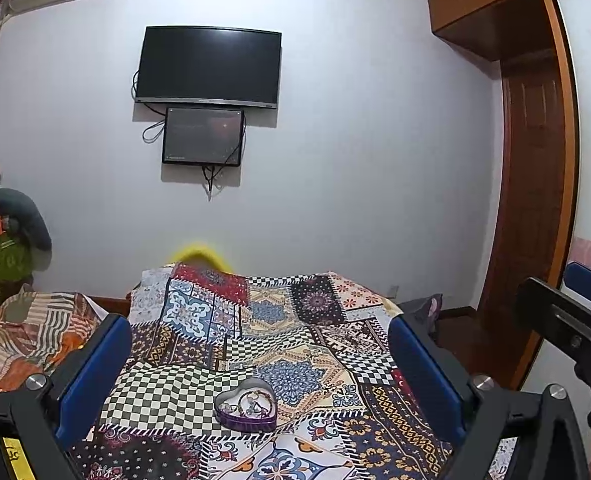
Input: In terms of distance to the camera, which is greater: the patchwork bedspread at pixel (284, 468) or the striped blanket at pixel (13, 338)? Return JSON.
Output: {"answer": "striped blanket"}
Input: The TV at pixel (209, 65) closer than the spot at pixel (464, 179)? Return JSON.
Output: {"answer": true}
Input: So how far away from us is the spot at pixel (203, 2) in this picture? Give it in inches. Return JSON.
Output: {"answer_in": 50.6}
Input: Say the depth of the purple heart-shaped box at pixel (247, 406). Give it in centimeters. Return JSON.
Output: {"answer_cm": 43.6}
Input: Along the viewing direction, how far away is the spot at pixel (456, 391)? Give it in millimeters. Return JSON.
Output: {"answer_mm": 73}
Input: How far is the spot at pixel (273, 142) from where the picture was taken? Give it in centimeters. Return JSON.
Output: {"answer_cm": 157.1}
